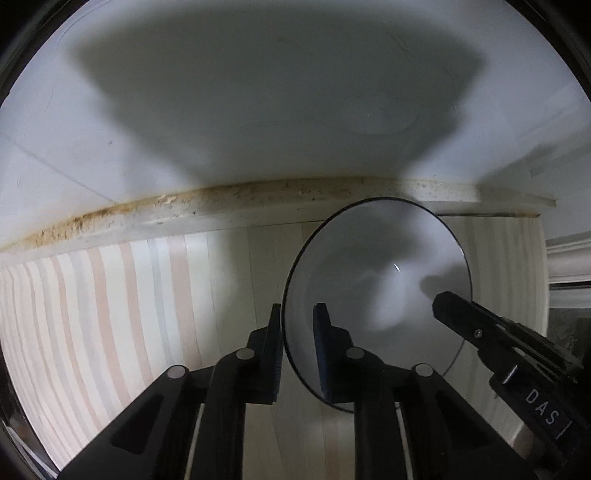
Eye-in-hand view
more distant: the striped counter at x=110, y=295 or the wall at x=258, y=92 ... the striped counter
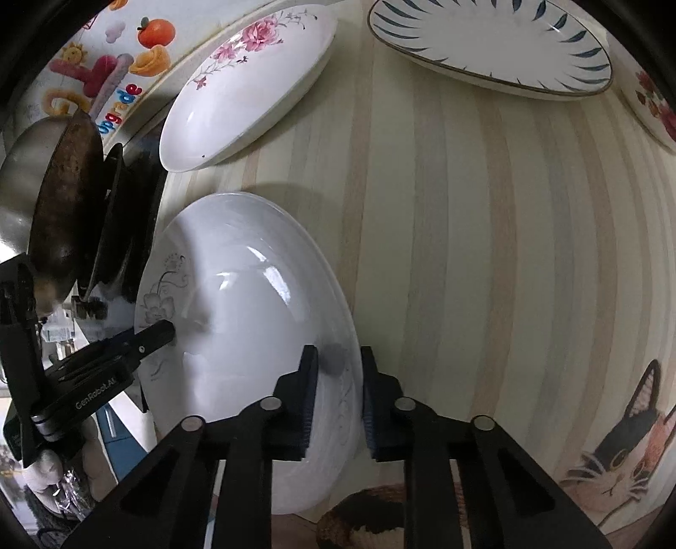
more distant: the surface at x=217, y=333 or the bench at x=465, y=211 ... the surface at x=217, y=333
